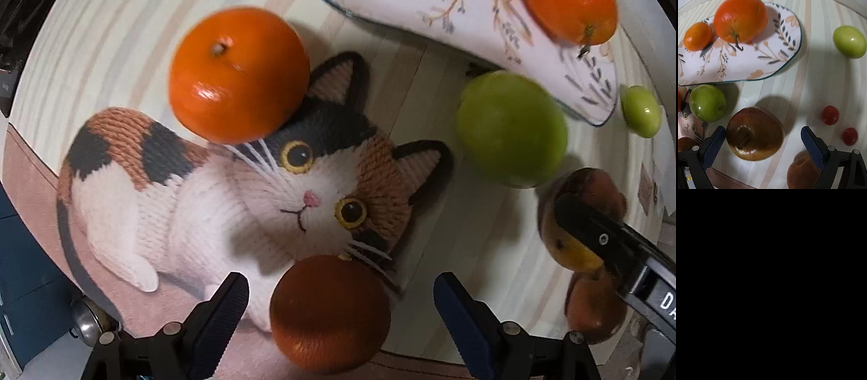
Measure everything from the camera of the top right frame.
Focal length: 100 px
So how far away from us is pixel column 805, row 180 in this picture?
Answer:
approximately 8.1 cm
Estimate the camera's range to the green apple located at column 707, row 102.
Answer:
approximately 10.7 cm
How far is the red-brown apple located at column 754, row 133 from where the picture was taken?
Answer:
approximately 8.8 cm
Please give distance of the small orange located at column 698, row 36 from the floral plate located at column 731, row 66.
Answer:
approximately 8.9 cm
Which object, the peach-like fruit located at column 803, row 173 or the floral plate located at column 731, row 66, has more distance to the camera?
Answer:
the floral plate
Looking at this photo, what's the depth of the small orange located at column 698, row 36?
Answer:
approximately 11.7 cm
